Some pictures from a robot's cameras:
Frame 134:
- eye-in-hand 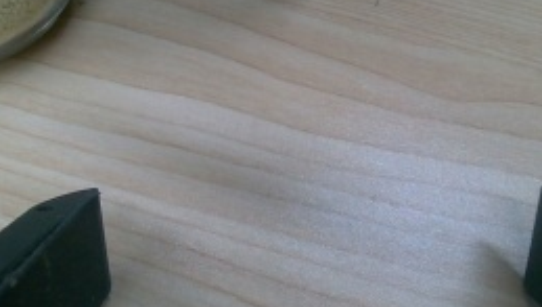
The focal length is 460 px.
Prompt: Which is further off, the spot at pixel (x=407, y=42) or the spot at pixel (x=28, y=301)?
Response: the spot at pixel (x=407, y=42)

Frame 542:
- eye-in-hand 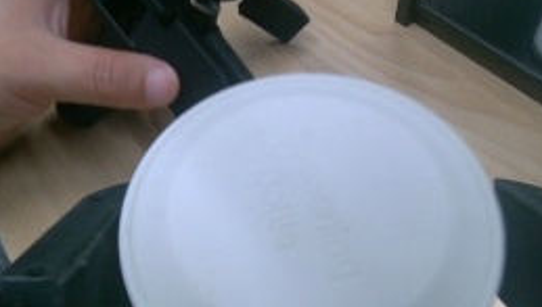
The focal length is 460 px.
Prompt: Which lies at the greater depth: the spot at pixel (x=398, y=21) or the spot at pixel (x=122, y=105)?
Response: the spot at pixel (x=398, y=21)

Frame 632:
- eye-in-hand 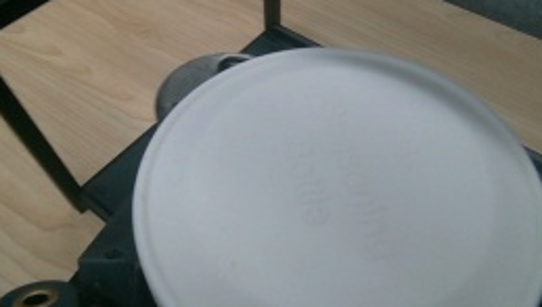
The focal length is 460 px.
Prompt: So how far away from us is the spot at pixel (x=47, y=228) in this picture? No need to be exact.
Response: 274 mm

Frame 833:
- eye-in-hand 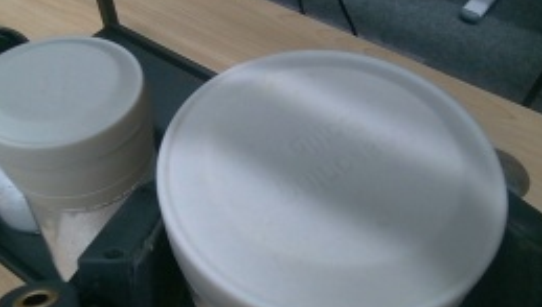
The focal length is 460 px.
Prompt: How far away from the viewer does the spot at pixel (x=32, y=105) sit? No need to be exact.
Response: 146 mm

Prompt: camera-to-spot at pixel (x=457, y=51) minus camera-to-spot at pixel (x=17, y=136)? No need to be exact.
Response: 1374 mm

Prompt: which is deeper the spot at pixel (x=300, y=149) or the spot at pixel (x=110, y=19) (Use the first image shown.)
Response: the spot at pixel (x=110, y=19)

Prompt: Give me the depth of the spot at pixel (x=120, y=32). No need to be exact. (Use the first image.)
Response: 178 mm

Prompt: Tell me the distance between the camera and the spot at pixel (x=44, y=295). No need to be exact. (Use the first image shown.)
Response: 73 mm

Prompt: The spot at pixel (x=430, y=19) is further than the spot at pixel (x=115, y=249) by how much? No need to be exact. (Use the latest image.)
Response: 1544 mm

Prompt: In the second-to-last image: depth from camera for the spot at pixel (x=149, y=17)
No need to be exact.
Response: 393 mm

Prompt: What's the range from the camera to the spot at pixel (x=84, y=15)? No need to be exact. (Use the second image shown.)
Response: 180 mm

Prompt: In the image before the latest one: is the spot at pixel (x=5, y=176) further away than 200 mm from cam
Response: yes

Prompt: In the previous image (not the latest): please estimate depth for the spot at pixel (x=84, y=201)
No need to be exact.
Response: 274 mm

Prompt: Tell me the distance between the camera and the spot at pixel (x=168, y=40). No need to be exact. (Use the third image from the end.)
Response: 162 mm

